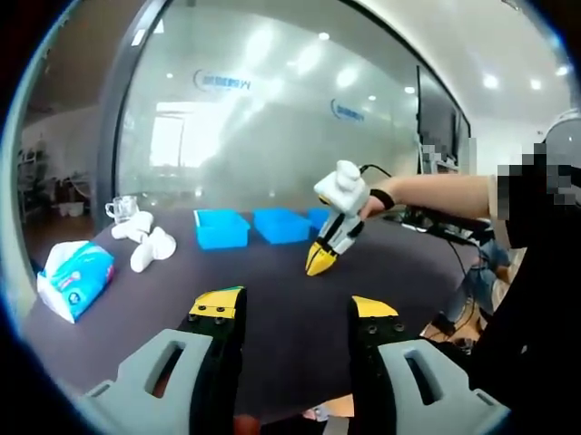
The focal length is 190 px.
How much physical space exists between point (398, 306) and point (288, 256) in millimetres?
241

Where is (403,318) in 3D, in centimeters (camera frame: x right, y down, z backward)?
(15.2, 15.5, -20.8)

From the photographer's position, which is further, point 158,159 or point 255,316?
point 158,159

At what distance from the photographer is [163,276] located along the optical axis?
24.7cm

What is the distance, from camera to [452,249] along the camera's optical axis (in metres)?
0.474

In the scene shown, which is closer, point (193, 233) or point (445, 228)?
point (193, 233)

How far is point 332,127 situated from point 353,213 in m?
0.718

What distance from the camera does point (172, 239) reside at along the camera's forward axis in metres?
0.333

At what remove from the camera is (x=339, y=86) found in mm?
846

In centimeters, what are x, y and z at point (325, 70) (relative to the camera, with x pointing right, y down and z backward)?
(14.9, -70.6, -78.5)

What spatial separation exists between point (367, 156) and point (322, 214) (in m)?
0.575

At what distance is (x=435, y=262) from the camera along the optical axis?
0.389 metres

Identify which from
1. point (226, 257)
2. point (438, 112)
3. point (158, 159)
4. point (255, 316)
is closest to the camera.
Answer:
point (255, 316)

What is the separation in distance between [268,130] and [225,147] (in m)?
0.188

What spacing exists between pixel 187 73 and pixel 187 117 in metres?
0.193

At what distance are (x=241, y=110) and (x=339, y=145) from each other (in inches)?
19.93

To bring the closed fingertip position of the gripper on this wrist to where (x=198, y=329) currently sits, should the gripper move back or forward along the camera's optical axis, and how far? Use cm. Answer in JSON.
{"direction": "back", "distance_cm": 6.9}

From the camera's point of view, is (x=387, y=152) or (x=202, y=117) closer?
(x=202, y=117)

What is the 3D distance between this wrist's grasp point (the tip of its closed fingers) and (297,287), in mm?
180

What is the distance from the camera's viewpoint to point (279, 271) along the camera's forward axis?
13.08 inches

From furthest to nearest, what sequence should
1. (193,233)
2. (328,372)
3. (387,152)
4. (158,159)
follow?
1. (387,152)
2. (158,159)
3. (193,233)
4. (328,372)

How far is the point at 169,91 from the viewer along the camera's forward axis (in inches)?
20.09

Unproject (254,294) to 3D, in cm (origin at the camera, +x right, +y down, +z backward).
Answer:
(-6.0, 12.4, -25.7)

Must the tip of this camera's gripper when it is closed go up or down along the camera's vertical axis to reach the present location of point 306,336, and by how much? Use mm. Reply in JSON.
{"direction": "down", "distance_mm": 95}

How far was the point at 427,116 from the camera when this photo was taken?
0.663 meters

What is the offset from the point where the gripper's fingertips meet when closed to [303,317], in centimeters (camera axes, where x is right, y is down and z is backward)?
(1.2, 8.8, -9.4)

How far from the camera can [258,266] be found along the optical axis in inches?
13.44
